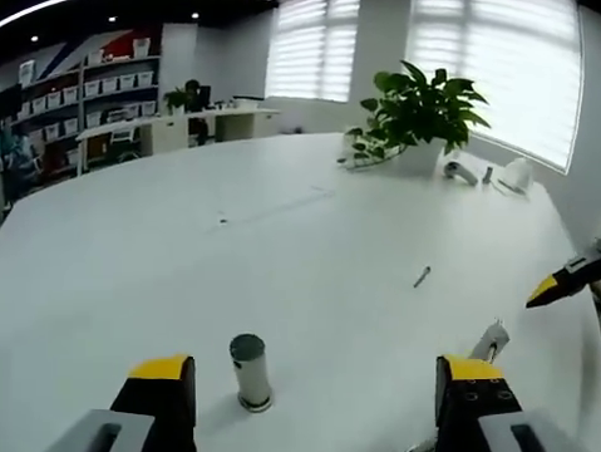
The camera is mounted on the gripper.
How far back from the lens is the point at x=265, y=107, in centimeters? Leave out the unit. 391
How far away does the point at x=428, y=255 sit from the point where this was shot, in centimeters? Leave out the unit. 34
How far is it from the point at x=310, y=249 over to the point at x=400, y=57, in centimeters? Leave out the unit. 270
